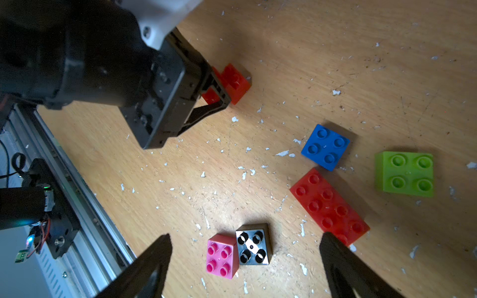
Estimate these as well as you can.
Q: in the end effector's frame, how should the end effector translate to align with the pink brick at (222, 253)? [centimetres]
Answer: 2.0 cm to the left / 8.4 cm down
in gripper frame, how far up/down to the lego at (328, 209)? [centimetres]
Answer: 2.5 cm down
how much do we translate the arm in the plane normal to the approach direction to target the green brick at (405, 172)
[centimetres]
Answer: 13.1 cm to the right / 1.1 cm up
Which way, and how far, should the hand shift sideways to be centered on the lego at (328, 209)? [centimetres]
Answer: 7.8 cm to the right
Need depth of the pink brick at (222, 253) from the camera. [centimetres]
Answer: ~17.6 cm
